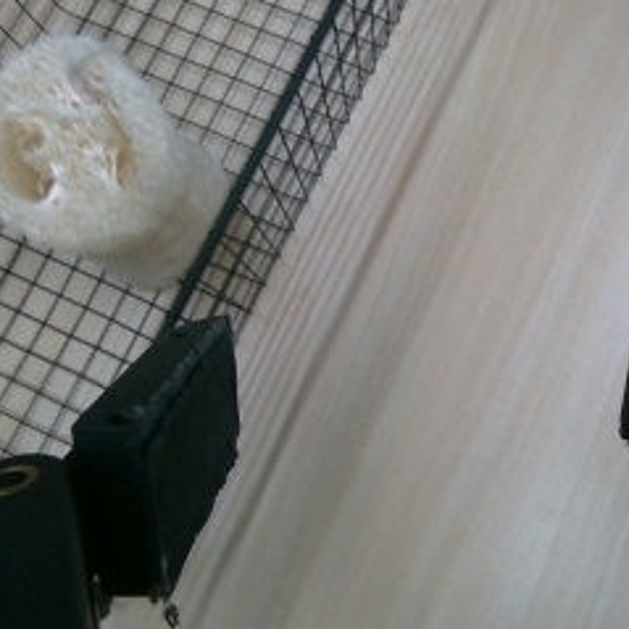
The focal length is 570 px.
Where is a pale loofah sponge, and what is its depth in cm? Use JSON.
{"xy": [93, 177], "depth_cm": 16.7}
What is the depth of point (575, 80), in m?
0.250
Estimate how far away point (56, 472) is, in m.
0.064
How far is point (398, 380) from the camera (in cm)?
23.3
